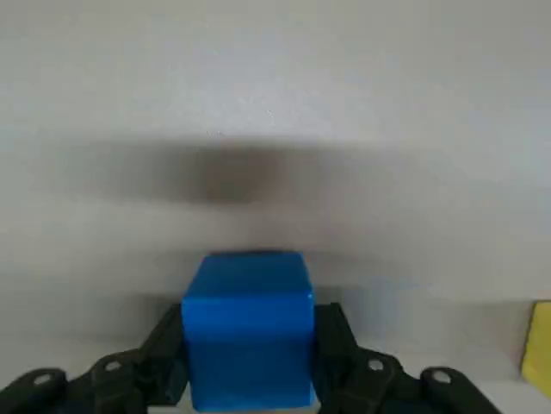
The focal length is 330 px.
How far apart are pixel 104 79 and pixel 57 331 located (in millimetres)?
133

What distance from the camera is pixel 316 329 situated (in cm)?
12.1

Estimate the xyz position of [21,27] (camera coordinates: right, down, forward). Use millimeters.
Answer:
(-114, -82, 147)

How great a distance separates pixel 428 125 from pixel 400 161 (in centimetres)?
2.2

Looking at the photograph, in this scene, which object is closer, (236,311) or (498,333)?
(236,311)

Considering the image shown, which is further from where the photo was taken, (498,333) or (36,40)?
(498,333)

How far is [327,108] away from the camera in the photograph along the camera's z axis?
0.535 feet

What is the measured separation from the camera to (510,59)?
0.164m

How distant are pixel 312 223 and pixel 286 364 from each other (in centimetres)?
7.4

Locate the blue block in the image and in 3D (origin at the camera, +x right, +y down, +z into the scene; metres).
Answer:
[249,324], at (-0.010, 0.040, 0.118)

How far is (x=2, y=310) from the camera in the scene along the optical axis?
0.172 metres

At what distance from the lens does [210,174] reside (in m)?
0.165

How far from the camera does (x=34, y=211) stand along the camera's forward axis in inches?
6.43

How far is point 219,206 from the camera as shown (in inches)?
6.64

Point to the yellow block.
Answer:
[541,335]

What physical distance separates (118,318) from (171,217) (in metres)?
0.063

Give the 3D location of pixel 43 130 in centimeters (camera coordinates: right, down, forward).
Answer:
(-11.1, -3.8, 15.6)

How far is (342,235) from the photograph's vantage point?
0.578 feet

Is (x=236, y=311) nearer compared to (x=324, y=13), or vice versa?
(x=236, y=311)
